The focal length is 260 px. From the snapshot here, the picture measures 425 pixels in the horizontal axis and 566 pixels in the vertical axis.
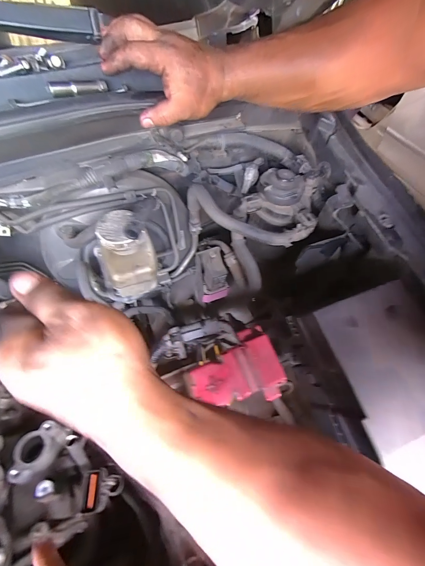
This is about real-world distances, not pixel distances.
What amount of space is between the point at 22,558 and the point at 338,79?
0.650 meters

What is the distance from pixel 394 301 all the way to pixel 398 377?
0.286 ft

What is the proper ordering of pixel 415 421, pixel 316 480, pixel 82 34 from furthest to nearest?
pixel 82 34, pixel 415 421, pixel 316 480

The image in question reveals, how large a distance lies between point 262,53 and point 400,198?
0.246m

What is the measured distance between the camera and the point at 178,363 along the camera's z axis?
0.503 metres

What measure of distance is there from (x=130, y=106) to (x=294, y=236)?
0.864 feet

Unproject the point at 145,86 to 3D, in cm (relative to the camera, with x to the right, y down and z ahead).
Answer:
(-8.8, -26.0, 34.4)

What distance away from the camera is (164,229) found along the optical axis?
45.7 centimetres

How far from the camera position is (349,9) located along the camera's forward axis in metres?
0.278

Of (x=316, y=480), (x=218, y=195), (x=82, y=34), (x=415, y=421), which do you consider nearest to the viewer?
(x=316, y=480)

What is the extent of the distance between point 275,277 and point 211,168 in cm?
23.8

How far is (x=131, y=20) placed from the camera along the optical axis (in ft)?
0.933

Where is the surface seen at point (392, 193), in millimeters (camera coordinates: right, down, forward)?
(236, -118, 342)

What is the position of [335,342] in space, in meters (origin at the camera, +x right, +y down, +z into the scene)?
(0.133, 0.064, 0.280)

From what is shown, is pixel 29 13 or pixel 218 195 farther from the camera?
pixel 218 195

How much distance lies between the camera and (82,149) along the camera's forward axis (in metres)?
0.353

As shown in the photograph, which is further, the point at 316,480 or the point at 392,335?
the point at 392,335

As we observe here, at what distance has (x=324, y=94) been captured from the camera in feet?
1.033

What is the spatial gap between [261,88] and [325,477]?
391 mm

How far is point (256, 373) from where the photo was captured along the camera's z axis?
28.5 cm

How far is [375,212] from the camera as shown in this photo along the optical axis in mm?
352

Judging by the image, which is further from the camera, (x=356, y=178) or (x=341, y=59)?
(x=356, y=178)

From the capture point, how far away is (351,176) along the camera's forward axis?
378 millimetres
